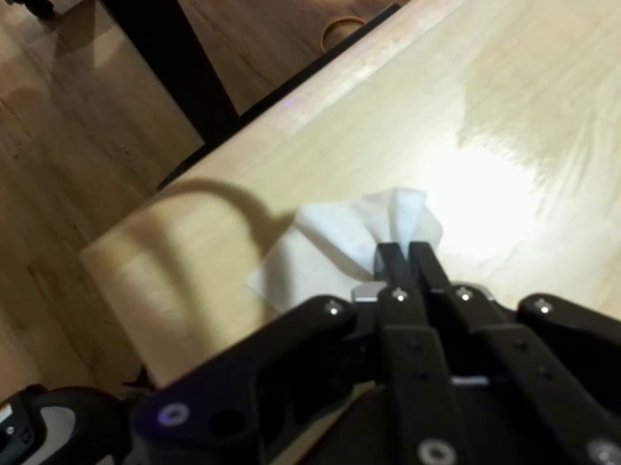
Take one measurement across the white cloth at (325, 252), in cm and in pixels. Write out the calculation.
True span ≈ 7.2 cm
Edges: (255, 270), (441, 223)
Span in pixels = √((441 − 255)² + (270 − 223)²) = 192 px
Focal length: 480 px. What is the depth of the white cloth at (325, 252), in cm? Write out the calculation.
Depth = focal length × true span ÷ span in pixels = 480 × 7.2 ÷ 192 = 18.0 cm
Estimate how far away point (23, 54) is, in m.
1.24
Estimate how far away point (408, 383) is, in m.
0.09
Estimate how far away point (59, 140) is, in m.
1.15
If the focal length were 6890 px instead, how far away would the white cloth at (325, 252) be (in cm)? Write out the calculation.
Depth = focal length × true span ÷ span in pixels = 6890 × 7.2 ÷ 192 = 258.4 cm
